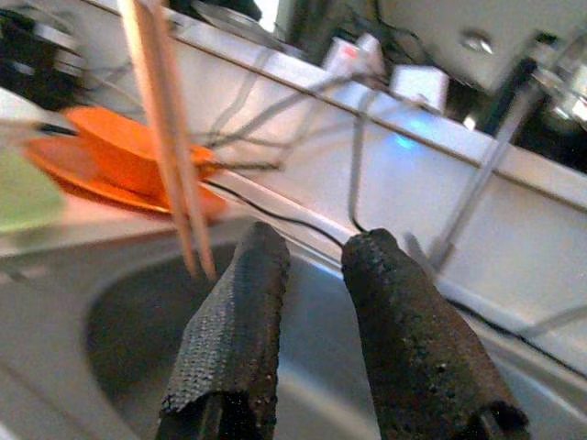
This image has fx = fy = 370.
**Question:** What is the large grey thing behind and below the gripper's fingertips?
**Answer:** It looks like a grey sink basin.

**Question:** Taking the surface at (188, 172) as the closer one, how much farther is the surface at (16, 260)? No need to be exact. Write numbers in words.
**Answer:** Seven centimetres

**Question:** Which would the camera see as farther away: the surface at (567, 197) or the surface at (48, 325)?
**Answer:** The surface at (567, 197)

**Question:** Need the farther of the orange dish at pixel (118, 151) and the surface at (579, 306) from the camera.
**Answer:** The surface at (579, 306)

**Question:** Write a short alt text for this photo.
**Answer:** Two dark, textured gripper fingers reach over a grey basin, with orange dishes and a pair of thin wooden sticks to the left.

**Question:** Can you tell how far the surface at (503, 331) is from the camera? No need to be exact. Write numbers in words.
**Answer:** Fifty centimetres

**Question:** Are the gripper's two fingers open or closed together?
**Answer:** Open, with a gap

